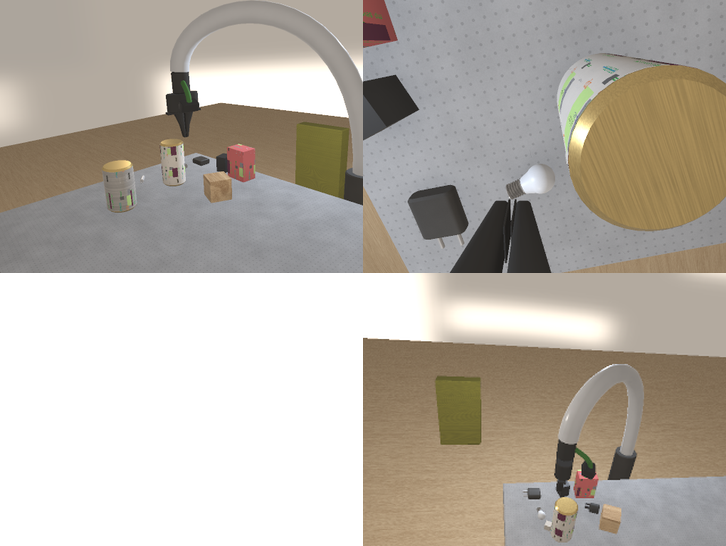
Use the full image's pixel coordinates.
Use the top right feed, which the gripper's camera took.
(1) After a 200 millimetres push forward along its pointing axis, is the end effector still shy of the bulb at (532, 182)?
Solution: No
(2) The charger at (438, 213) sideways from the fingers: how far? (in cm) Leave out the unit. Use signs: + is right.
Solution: -7.5
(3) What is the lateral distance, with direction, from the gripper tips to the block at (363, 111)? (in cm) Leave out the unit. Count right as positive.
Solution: -10.1
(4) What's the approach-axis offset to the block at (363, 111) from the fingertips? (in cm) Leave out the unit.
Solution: 7.7
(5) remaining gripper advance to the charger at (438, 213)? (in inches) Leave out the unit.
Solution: 4.2
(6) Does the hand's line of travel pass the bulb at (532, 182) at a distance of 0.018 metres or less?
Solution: No
